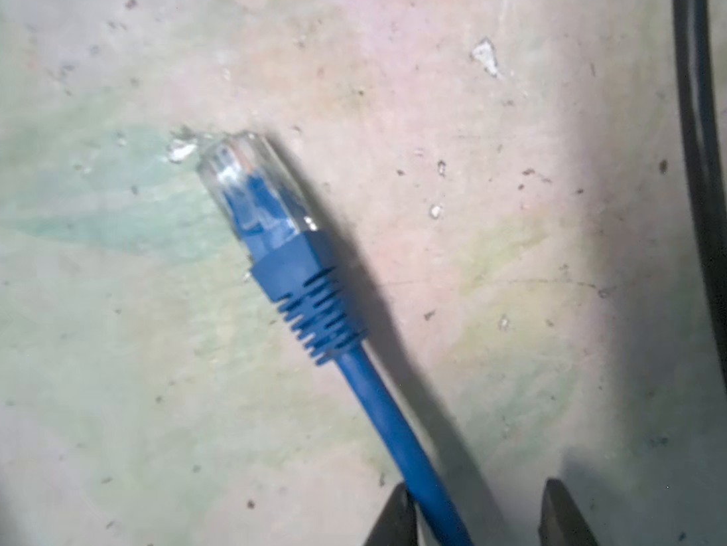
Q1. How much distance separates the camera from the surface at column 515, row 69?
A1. 3.4 inches

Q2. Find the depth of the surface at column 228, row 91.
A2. 3.8 inches

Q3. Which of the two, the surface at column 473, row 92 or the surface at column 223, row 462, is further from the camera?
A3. the surface at column 223, row 462

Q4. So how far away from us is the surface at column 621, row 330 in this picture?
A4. 3.7 inches

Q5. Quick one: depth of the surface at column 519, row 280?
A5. 3.7 inches

